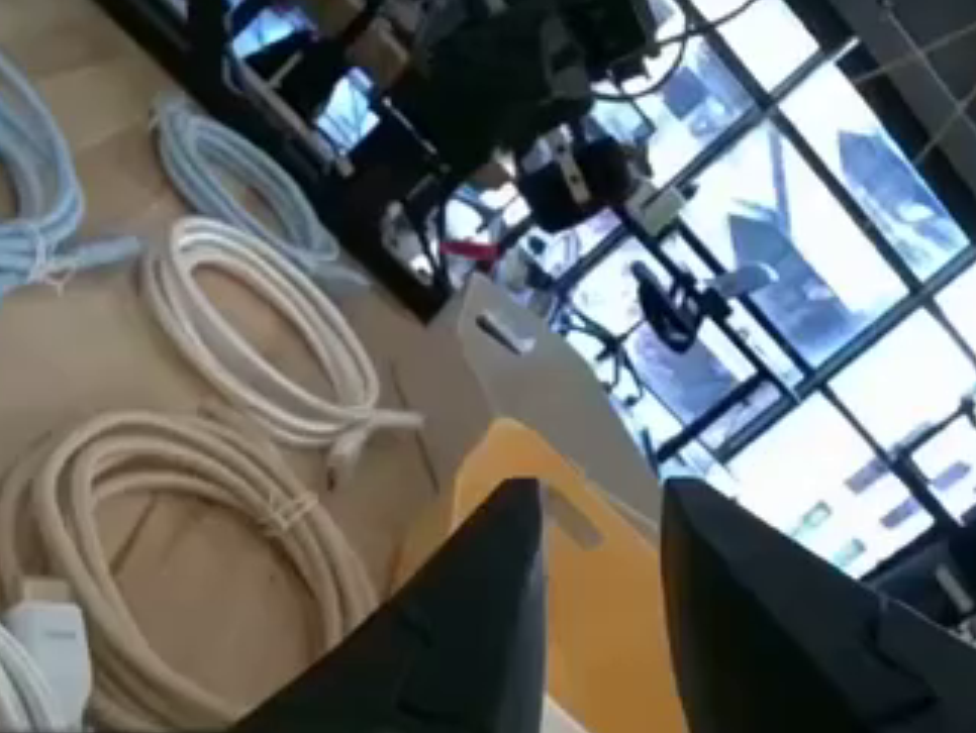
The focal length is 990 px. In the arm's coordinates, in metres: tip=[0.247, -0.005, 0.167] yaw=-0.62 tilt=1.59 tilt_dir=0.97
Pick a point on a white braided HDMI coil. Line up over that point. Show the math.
White braided HDMI coil: at (310, 419)
Where the gripper would land: below the picture
Gap right in the picture ≈ 0.008 m
Gap up in the picture ≈ 0.340 m
Picture right, in the arm's axes = (cos(yaw), sin(yaw)) = (cos(-0.62), sin(-0.62)) = (0.814, -0.581)
Picture up, in the arm's axes = (-sin(yaw), cos(yaw)) = (0.581, 0.814)
Move = gap right × picture right + gap up × picture up = 0.008 × (0.814, -0.581) + 0.340 × (0.581, 0.814) = (0.204, 0.272) m
New position = tip + move = (0.247, -0.005) + (0.204, 0.272) = (0.451, 0.267) m
Length of the move = √(0.204² + 0.272²) = 0.340 m
Lined up before the move (within 0.02 m)? 0.340 ≥ 0.02, so no
